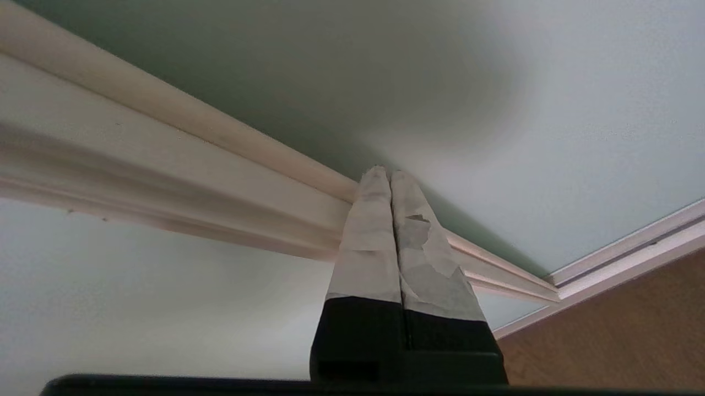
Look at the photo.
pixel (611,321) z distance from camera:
638 mm
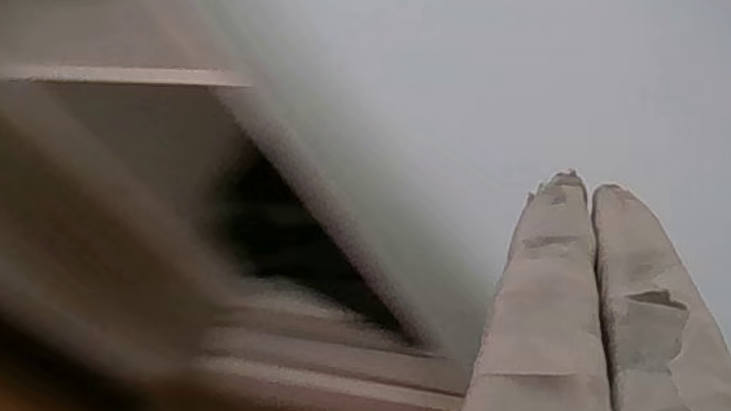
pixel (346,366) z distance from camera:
1067 mm
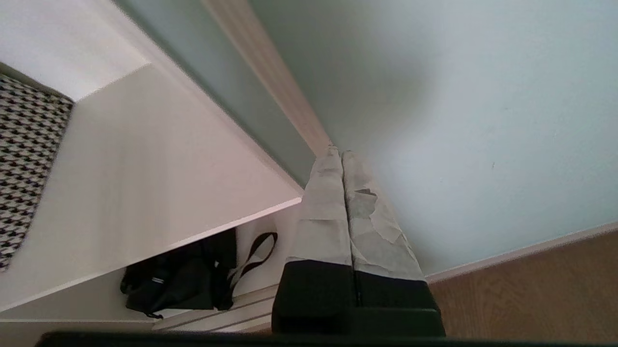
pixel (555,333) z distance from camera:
718 mm
